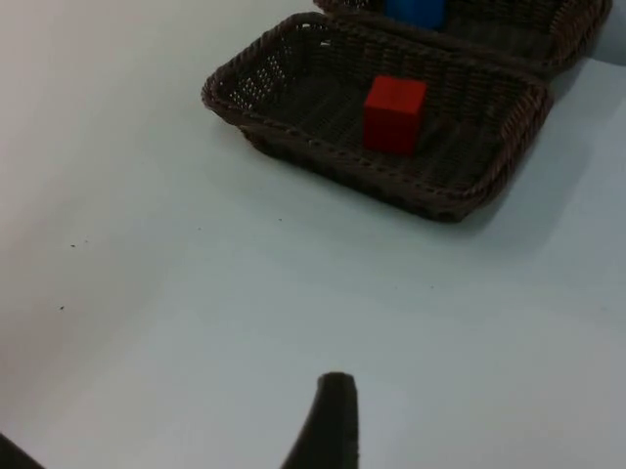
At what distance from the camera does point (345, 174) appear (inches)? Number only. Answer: 20.9
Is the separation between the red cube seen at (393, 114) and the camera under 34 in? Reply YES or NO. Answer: YES.
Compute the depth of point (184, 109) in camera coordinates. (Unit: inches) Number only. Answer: 25.4
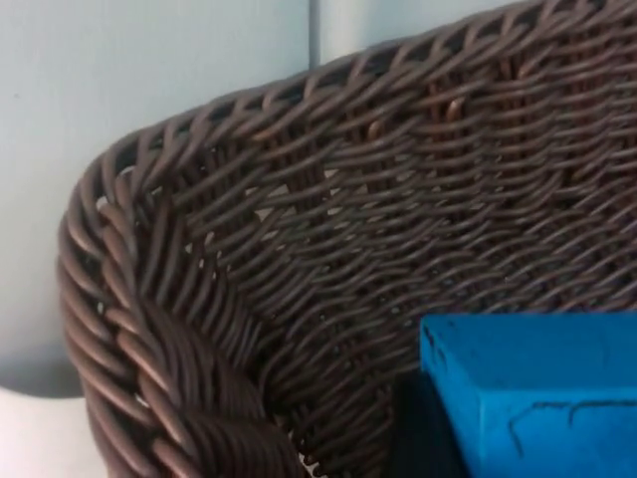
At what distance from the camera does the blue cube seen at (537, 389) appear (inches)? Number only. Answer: 3.4
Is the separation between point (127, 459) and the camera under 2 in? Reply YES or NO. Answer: NO.
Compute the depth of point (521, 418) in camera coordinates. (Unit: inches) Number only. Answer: 3.4
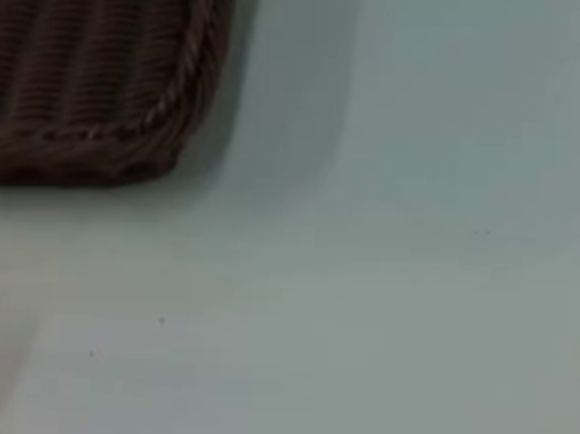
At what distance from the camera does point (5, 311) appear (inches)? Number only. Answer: 18.9
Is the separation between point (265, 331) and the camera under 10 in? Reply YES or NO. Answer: NO.
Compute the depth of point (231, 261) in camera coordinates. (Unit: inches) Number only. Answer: 19.2
